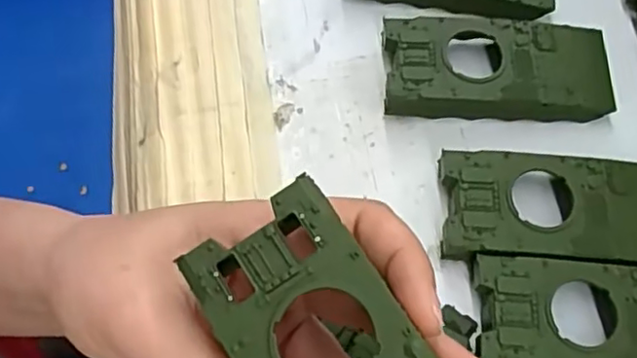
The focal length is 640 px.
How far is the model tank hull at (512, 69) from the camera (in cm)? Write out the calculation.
Edge pixels: (384, 65), (609, 72)
True size ≈ 10.6 cm
Size in pixels = sqrt((609 - 384)^2 + (72 - 65)^2) = 225 px
Distance = focal length * true size / size in pixels = 640 * 10.6 / 225 = 30.2 cm
